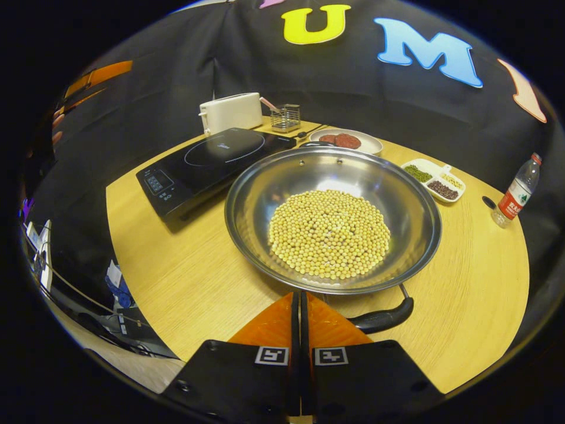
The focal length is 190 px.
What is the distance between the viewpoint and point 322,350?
0.062 metres

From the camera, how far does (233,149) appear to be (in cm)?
40.0

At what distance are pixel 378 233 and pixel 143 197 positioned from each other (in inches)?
19.70

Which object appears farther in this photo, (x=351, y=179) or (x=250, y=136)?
(x=250, y=136)

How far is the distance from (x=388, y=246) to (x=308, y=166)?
0.200m

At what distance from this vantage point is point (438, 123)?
0.388 m

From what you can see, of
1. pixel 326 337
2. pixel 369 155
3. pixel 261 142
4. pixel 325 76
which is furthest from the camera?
pixel 325 76

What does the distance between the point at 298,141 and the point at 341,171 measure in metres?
0.282

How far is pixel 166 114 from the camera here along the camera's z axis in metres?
0.875

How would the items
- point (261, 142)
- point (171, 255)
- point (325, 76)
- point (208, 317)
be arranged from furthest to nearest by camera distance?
point (325, 76) > point (261, 142) > point (171, 255) > point (208, 317)

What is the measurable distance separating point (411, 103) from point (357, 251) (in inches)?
23.54

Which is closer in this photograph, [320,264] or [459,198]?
[320,264]

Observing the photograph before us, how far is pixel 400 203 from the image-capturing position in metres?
0.252

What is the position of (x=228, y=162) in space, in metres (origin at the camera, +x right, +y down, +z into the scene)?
(-0.109, -0.111, 0.353)

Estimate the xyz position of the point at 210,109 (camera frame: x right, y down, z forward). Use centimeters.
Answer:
(-23.9, -37.1, 49.6)

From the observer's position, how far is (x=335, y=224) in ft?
0.868

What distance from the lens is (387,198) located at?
273 millimetres

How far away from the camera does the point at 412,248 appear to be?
0.192 m

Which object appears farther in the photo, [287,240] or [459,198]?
[459,198]

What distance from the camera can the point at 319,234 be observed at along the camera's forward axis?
0.831 ft

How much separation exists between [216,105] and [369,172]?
51.5 cm

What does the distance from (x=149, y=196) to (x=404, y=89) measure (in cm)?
77.5

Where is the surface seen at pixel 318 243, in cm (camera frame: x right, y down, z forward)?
(4.7, 4.7, 24.3)
